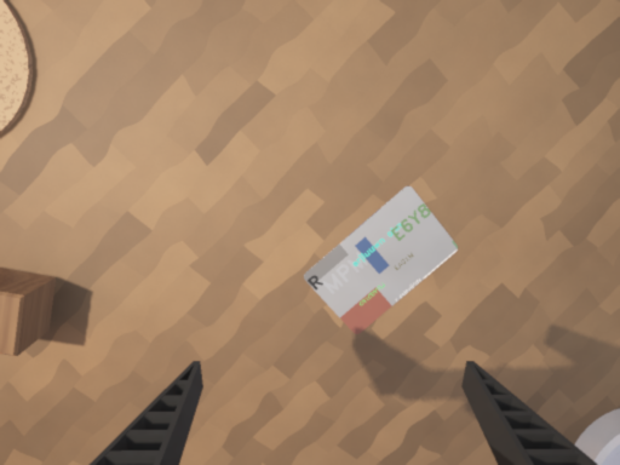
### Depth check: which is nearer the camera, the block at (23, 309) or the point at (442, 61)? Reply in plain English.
Comparing the block at (23, 309) and the point at (442, 61), the smaller distance from the camera belongs to the block at (23, 309).

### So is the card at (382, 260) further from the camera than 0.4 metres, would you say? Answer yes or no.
no

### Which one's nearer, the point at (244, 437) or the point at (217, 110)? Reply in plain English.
Between the point at (244, 437) and the point at (217, 110), the one that comes first in depth is the point at (217, 110).

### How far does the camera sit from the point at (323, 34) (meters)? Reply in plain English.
The camera is separated from the point at (323, 34) by 0.219 metres.

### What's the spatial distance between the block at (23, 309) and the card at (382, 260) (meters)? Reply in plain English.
Measured point to point, the block at (23, 309) and the card at (382, 260) are 0.195 metres apart.

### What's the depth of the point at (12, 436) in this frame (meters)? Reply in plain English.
The point at (12, 436) appears at a camera distance of 0.241 metres.

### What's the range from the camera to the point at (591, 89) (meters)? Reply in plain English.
The camera is separated from the point at (591, 89) by 0.243 metres.

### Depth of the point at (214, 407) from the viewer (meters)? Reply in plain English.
Relative to the camera, the point at (214, 407) sits at a depth of 0.253 metres.

